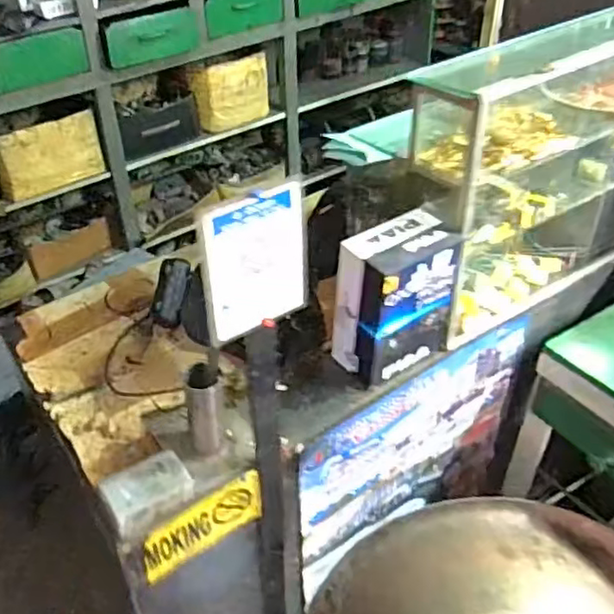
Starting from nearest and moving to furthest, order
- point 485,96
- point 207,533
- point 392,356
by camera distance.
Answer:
point 485,96 → point 207,533 → point 392,356

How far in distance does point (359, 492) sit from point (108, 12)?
4.290 ft

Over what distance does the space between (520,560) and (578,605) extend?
90 mm

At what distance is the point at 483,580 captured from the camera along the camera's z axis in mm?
1034

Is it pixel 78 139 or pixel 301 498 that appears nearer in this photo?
pixel 301 498

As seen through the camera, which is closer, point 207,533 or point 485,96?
point 485,96

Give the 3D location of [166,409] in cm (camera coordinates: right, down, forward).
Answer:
(-19.9, 14.1, 88.7)

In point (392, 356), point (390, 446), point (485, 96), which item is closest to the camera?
point (485, 96)

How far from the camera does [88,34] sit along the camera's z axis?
1.568m

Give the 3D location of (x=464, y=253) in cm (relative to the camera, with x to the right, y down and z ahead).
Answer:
(21.3, -7.8, 92.6)

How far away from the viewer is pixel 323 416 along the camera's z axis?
91.3 cm

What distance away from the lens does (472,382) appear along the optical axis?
1136 mm

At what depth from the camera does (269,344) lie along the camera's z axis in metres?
0.716

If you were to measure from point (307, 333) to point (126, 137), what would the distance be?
48.28 inches

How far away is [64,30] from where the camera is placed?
1587 mm

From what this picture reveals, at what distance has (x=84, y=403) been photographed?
912 millimetres

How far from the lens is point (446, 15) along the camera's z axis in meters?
2.399

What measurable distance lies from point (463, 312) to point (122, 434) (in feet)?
1.750

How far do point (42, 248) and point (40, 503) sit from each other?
2.414 ft

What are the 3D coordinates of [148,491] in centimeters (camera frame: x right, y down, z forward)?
(-19.3, 21.9, 76.3)

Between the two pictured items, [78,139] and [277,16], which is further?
[277,16]

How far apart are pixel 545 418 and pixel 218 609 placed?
0.670 meters

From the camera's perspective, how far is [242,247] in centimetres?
62.3
